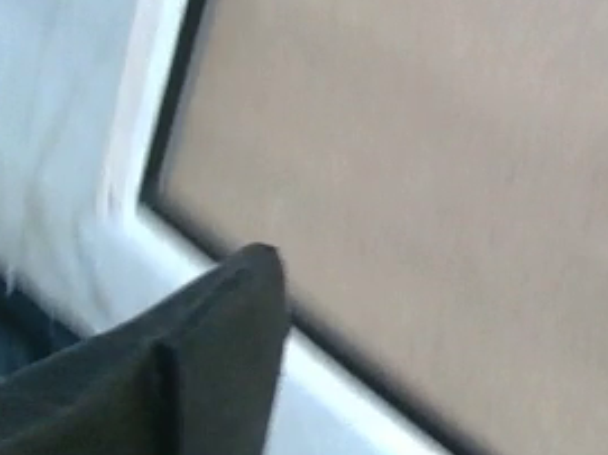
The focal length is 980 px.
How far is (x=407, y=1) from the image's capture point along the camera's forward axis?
227 mm

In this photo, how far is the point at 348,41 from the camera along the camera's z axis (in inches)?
9.57

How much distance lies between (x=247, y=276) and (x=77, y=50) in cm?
20.3

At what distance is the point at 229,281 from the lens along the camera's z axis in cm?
13.0

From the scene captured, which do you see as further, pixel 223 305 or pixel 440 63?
pixel 440 63

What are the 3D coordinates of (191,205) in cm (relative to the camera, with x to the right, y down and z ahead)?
(-3.2, -0.7, 30.8)

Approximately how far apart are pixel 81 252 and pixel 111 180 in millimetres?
53

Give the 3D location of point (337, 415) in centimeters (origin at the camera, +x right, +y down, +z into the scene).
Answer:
(1.2, 5.9, 31.8)

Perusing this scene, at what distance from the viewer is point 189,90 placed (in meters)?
0.290

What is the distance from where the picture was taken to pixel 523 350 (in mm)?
247

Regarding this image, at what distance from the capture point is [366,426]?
0.962ft

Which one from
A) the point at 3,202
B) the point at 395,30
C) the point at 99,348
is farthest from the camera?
the point at 3,202

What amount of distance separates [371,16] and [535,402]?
0.354ft

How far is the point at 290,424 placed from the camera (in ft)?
1.100

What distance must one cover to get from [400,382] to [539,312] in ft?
0.191

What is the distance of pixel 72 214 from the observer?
0.360 metres

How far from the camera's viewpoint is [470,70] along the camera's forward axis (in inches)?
8.75

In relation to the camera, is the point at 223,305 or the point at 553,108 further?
the point at 553,108

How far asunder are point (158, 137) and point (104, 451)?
0.215 metres

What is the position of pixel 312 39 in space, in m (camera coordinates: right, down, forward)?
(0.003, -0.048, 0.252)

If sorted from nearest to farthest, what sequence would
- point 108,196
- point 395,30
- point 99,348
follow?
point 99,348 → point 395,30 → point 108,196
